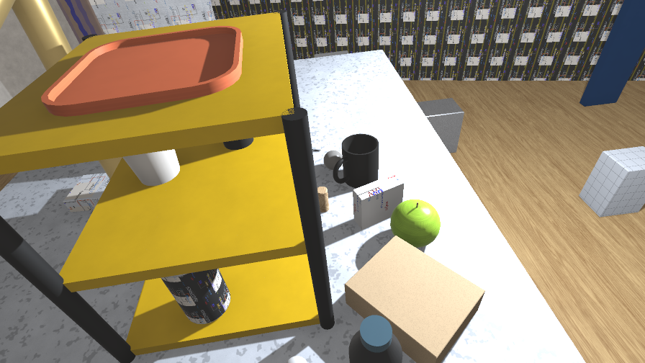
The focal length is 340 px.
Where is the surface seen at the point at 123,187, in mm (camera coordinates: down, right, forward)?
(9, -279, 480)

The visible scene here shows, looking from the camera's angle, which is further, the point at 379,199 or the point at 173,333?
the point at 379,199

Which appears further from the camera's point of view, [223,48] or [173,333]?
[173,333]

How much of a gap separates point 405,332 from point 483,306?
5.71 inches

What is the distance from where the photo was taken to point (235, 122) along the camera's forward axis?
269mm

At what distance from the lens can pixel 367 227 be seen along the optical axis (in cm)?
61.5

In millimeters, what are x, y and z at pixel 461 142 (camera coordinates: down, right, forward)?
(-233, 838, 2070)

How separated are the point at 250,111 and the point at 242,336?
1.132 feet

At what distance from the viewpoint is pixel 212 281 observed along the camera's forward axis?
45.0 centimetres

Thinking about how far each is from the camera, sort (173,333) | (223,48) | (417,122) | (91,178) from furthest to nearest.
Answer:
(417,122)
(91,178)
(173,333)
(223,48)

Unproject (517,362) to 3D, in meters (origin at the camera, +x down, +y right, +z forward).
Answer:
(0.226, 0.243, 0.427)

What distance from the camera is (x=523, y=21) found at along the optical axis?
2351 mm

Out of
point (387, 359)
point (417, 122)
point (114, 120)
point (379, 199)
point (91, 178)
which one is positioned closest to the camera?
point (114, 120)

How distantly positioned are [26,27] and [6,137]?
0.308 metres

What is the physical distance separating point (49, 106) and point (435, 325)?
0.464 metres

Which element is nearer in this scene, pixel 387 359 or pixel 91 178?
pixel 387 359

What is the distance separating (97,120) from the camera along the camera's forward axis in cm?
29.2

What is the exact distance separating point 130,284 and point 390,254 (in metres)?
0.428

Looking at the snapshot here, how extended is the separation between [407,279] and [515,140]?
1.916m

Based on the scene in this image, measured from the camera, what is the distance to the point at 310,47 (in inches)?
108.71

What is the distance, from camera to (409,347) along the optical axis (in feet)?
1.401

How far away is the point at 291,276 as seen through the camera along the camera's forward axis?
533 mm

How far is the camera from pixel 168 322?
492 millimetres
